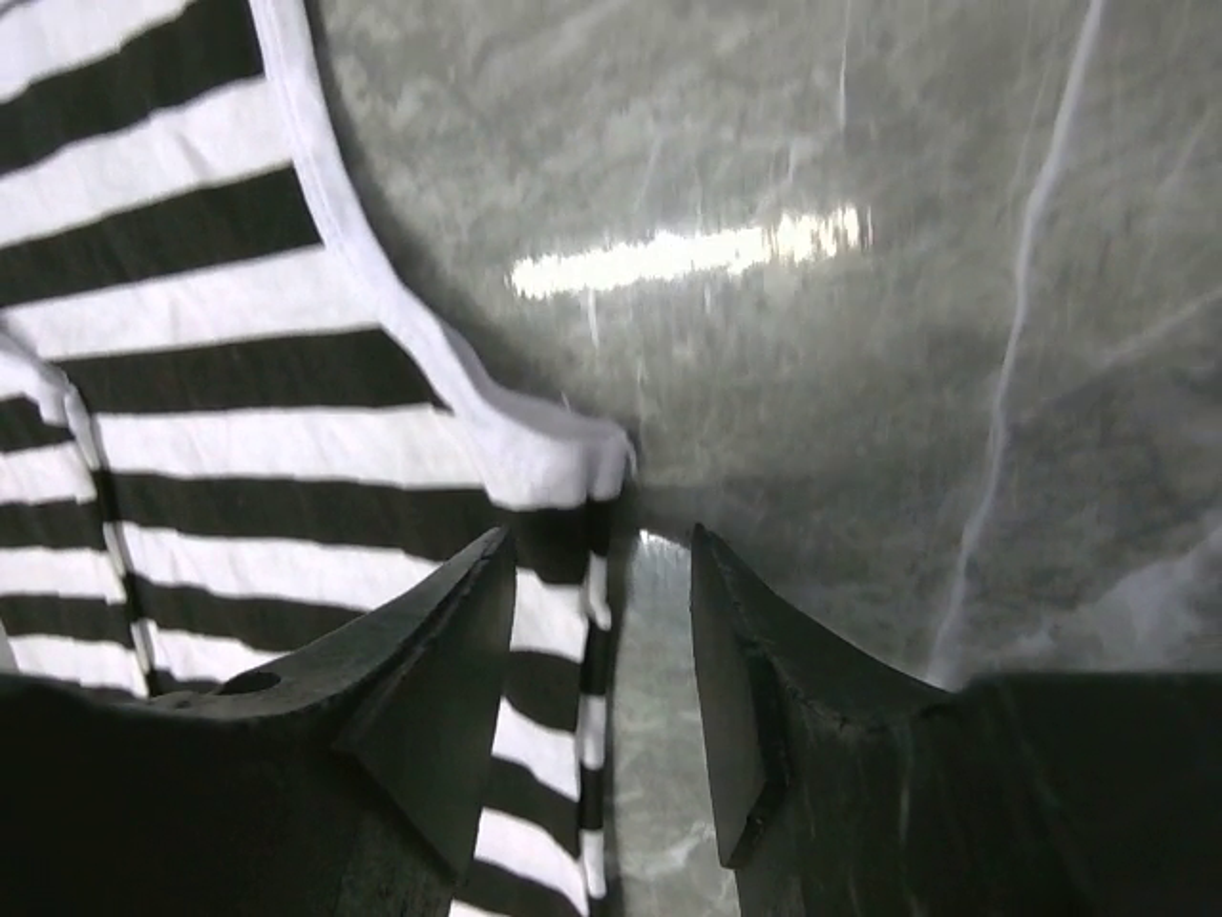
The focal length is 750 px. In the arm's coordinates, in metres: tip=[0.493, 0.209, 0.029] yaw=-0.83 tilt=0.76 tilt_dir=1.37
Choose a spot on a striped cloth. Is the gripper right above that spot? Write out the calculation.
Striped cloth: at (252, 440)
Where the gripper would land: (624, 531)
Offset right in the picture ~ -0.114 m
Offset up in the picture ~ 0.006 m
Picture right, in the arm's axes = (cos(yaw), sin(yaw)) = (cos(-0.83), sin(-0.83)) = (0.675, -0.738)
Picture up, in the arm's axes = (-sin(yaw), cos(yaw)) = (0.738, 0.675)
Move = offset right * picture right + offset up * picture up = -0.114 * (0.675, -0.738) + 0.006 * (0.738, 0.675) = (-0.073, 0.088) m
Target = tip + move = (0.493, 0.209) + (-0.073, 0.088) = (0.420, 0.297) m
Length of the move = sqrt((-0.073)**2 + 0.088**2) = 0.114 m
Lined up (within 0.02 m)? 0.114 >= 0.02, so no
